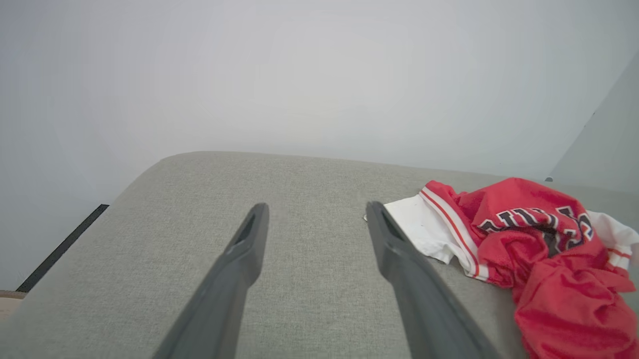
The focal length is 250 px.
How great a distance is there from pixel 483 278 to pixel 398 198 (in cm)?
15.4

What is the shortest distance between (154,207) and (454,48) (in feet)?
2.121

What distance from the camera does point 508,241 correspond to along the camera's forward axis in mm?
258

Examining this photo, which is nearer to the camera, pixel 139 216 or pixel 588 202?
pixel 139 216

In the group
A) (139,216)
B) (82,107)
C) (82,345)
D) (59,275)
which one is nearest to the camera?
(82,345)

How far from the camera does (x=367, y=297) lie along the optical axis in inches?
9.87

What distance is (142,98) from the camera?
0.557 metres

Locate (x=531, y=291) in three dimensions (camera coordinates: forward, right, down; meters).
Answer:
(0.222, 0.203, 0.113)

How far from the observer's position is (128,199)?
371 mm

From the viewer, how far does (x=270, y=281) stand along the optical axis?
0.261 metres

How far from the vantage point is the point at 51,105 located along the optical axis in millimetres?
531

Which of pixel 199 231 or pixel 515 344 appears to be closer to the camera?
pixel 515 344

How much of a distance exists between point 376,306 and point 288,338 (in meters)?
0.090

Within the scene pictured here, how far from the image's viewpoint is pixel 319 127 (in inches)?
24.05

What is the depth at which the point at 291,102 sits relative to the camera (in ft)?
1.892

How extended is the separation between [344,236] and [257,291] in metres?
0.121

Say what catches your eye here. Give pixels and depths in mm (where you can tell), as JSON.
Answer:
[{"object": "garment", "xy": [539, 250], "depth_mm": 246}, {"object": "dark strip", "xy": [60, 250]}]

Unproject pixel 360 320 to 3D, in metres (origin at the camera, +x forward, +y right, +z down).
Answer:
(0.233, 0.042, 0.143)
